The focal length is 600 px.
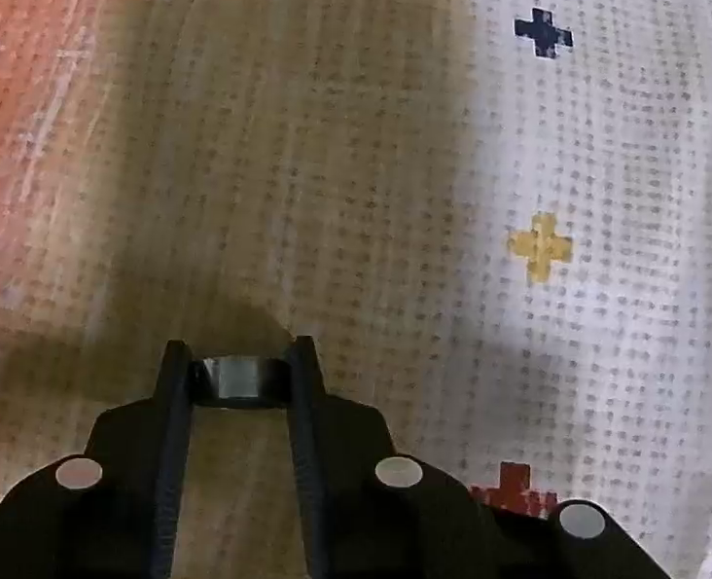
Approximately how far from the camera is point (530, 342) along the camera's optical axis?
0.423 ft

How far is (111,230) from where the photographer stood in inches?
4.93

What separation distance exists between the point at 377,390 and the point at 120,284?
60 millimetres

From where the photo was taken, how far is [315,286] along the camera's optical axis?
5.02 inches

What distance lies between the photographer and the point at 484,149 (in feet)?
0.449

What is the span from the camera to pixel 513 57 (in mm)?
142

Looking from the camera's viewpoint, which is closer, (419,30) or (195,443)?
(195,443)

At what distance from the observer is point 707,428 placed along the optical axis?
126 millimetres

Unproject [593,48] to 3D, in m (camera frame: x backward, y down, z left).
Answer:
(-0.145, -0.062, -0.067)

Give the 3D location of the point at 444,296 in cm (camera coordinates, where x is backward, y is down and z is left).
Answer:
(-13.0, 0.2, -1.9)

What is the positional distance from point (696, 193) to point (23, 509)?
16.1 centimetres

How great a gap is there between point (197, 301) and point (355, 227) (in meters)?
0.038

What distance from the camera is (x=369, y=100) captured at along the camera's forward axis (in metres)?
0.137

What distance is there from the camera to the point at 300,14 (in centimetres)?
14.0

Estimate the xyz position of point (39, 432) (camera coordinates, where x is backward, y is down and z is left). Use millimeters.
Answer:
(-115, 33, 67)

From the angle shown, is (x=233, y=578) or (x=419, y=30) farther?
(x=419, y=30)

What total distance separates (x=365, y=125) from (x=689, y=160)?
0.290 ft

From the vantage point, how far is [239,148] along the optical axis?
132 mm

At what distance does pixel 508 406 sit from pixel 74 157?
0.375 ft

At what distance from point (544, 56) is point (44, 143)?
0.423ft
